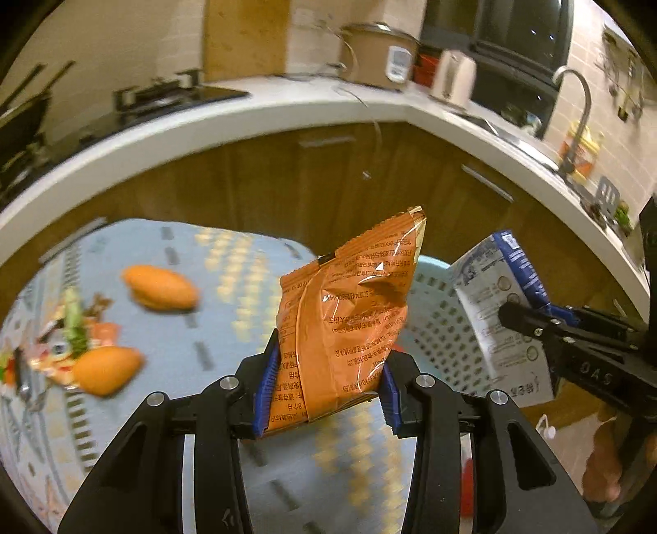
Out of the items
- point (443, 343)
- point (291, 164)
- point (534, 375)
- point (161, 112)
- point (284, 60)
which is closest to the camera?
point (534, 375)

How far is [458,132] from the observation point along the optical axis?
1.490 feet

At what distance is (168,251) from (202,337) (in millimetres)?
114

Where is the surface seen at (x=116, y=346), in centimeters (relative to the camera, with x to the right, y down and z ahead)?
(-19.1, 6.7, 16.1)

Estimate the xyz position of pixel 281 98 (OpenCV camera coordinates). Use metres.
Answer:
(-0.083, -0.306, 0.364)

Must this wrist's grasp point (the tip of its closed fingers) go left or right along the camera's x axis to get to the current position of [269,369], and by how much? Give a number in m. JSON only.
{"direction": "left", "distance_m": 0.020}

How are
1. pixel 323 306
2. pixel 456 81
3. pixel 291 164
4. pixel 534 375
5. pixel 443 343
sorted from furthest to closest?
pixel 456 81 → pixel 291 164 → pixel 443 343 → pixel 534 375 → pixel 323 306

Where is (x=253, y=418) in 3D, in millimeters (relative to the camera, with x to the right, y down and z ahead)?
(-22, 43, 63)

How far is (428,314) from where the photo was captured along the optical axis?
0.428 m

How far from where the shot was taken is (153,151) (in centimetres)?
25.1

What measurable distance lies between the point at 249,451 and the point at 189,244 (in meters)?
0.212

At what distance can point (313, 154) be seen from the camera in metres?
0.471

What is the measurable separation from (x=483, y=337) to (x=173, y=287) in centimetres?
25.0

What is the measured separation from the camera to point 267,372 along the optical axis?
81 millimetres

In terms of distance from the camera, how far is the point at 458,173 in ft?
1.709

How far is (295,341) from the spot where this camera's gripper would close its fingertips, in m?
0.042

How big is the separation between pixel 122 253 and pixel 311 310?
27.3 centimetres

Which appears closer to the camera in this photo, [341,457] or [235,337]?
[341,457]

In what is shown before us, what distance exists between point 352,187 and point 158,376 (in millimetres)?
600

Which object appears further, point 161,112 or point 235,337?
point 161,112

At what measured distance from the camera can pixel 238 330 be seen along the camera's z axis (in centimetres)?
19.4

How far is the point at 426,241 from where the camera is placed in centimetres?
69.7

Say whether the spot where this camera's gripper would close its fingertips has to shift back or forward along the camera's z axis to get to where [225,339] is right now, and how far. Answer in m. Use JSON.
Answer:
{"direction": "forward", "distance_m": 0.056}

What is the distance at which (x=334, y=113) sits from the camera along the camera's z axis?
1.351ft

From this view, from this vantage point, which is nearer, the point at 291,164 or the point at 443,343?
the point at 443,343

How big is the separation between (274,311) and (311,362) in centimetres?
13.2

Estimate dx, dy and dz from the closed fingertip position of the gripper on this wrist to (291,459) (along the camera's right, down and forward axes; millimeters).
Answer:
(-25, 92, 6)
